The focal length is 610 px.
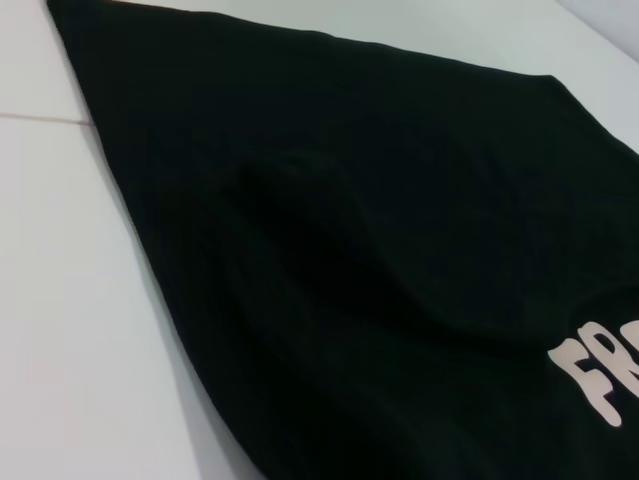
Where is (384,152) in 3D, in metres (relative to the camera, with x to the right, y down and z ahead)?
(0.051, -0.064, 0.429)

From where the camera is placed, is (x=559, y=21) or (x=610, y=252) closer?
(x=610, y=252)

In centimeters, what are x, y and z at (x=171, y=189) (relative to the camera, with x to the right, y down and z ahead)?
(-7.1, -2.7, 30.7)

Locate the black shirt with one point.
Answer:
(349, 200)

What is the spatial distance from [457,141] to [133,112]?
0.249 metres

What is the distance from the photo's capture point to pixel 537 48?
775 mm

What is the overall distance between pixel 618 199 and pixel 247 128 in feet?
1.075

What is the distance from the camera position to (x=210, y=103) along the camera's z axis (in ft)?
1.255

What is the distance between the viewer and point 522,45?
2.489ft

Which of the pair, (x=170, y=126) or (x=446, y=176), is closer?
(x=170, y=126)

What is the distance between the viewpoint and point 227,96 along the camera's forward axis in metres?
0.396

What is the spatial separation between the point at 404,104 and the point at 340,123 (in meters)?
0.078

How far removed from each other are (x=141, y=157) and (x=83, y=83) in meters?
0.070

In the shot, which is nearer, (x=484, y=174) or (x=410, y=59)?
(x=484, y=174)

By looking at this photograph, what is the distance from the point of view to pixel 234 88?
406 millimetres

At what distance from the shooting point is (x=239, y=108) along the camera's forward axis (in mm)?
393

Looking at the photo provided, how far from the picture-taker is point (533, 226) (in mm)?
428

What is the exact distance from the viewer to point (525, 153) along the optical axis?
50.9cm
